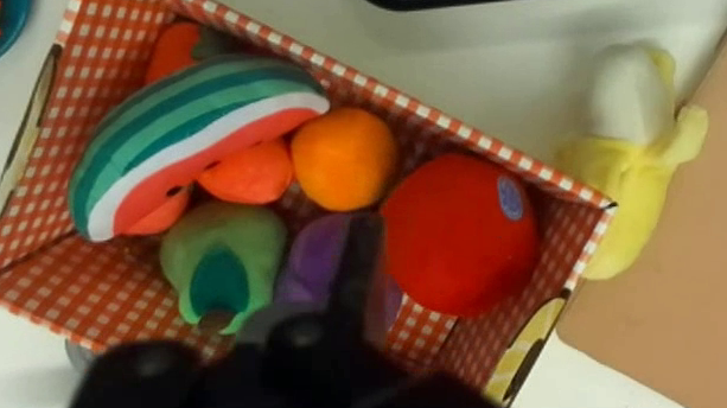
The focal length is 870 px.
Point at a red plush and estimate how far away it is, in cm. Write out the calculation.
Pixel: (463, 234)
Opposite edges: (418, 168), (500, 301)
Size in the image = sqrt((500 - 418)**2 + (301 - 168)**2) = 156 px
True size ~ 7.7 cm
Depth = focal length * true size / size in the image = 870 * 7.7 / 156 = 42.9 cm
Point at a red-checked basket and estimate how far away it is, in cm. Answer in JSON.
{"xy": [83, 287], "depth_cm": 44.0}
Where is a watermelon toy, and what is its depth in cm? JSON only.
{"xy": [236, 100], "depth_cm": 39.9}
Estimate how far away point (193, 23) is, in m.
0.45
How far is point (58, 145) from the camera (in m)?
0.42
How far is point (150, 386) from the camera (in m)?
0.10
